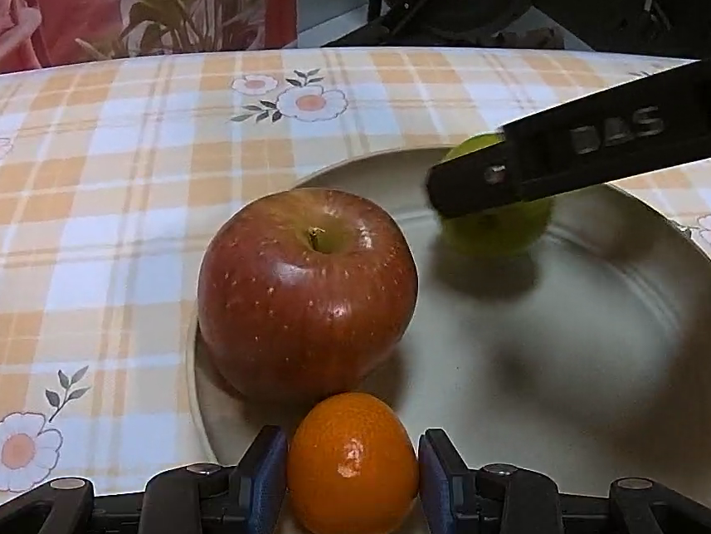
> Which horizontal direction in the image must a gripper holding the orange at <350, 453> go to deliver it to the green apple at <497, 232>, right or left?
right
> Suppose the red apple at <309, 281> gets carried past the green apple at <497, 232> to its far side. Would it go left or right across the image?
right
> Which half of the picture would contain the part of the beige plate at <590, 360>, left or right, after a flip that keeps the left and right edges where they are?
right
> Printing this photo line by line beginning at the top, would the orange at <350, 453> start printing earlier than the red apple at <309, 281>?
no
